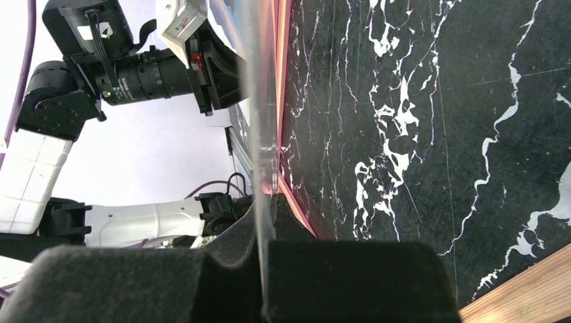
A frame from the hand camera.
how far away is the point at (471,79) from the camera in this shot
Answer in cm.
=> 14.8
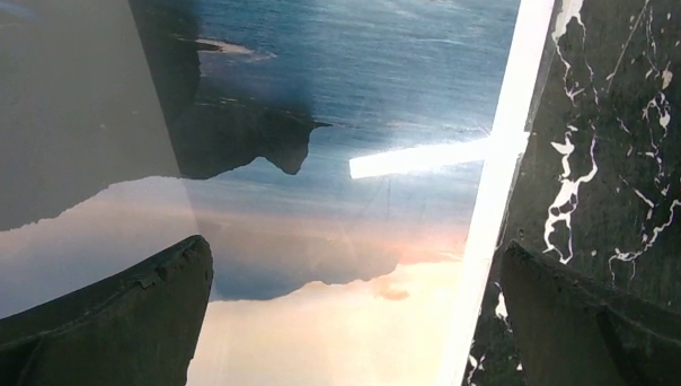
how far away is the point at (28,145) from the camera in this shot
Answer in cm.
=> 22.1
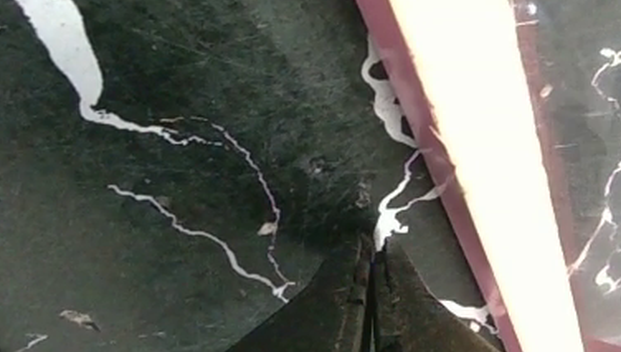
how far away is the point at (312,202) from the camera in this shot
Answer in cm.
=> 13.6
